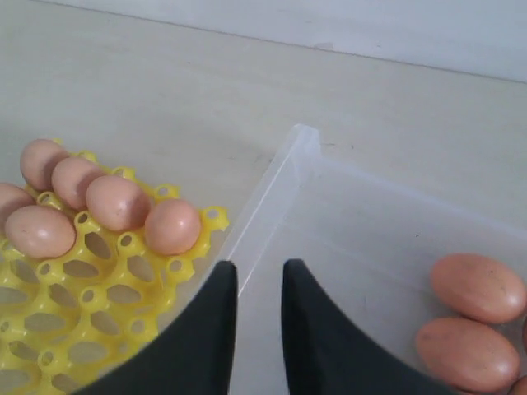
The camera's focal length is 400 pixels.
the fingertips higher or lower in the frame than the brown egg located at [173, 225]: Lower.
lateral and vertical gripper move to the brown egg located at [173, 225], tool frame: 6.5 centimeters to the left, 6.8 centimeters down.
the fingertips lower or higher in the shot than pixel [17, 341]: Higher.
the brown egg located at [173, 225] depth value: 30.9 centimeters.
